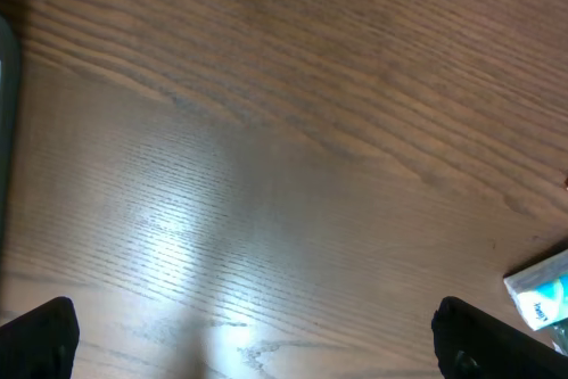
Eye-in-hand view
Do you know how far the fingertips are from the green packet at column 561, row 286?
14.3 inches
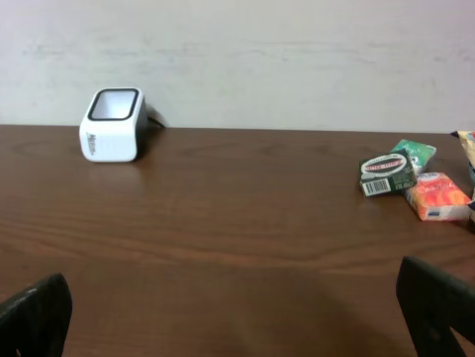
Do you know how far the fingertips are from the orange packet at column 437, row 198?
14.5 inches
